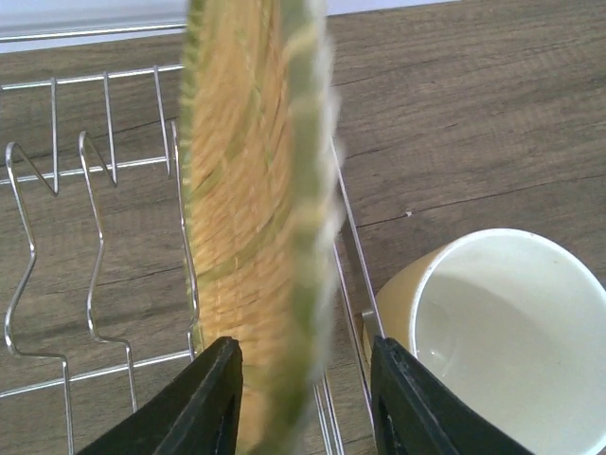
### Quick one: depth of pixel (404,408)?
69 mm

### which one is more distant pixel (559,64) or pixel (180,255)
pixel (559,64)

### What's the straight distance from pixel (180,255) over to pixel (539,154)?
263 mm

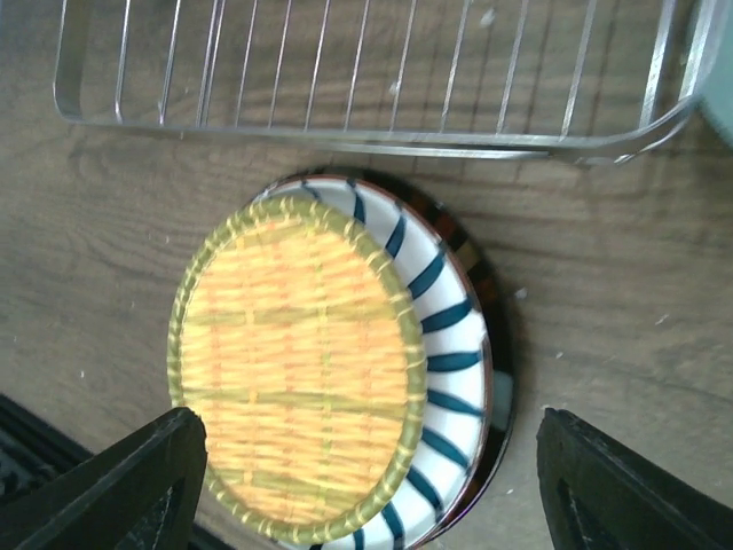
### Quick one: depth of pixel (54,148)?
476 mm

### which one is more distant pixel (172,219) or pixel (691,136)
pixel (172,219)

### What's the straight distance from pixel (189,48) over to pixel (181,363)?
262 mm

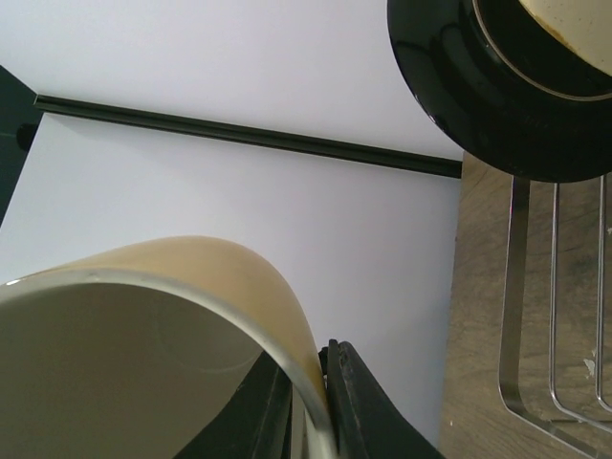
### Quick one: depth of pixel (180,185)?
812 mm

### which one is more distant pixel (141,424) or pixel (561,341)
pixel (561,341)

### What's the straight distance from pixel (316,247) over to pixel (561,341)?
475 mm

